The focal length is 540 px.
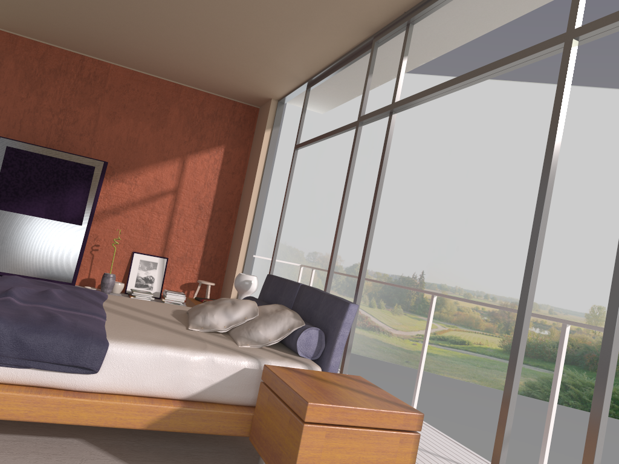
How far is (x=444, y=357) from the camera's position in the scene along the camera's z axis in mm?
22178

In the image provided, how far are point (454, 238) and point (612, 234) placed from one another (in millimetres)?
5952

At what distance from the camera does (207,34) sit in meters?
5.36

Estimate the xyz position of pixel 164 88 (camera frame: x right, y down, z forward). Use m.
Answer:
(-1.94, -1.91, 7.14)

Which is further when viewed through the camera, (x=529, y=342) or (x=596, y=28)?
(x=529, y=342)

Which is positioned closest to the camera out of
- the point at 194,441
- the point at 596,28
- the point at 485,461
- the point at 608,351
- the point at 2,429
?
the point at 608,351

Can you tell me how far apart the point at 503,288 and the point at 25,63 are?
19.5m

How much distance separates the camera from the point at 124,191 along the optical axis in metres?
6.98

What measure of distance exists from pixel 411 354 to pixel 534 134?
10.5 m

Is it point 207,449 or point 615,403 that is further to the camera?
point 615,403

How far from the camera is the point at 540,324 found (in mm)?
21234

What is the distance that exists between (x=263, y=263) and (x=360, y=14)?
21.2 m

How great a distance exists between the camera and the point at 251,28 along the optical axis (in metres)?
4.99

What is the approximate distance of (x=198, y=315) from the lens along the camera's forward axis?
11.5 ft

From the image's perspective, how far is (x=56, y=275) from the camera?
627cm

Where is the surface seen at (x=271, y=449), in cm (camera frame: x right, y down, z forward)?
(-17, 98, 241)

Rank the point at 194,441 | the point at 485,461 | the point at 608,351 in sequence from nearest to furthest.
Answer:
the point at 608,351 → the point at 194,441 → the point at 485,461

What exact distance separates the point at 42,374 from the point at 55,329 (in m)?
0.21

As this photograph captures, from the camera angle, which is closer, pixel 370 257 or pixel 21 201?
pixel 21 201

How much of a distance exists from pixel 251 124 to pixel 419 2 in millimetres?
3987

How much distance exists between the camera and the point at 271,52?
550cm

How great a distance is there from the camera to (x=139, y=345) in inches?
104

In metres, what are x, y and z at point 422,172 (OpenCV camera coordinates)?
(4.94, -2.59, 23.36)
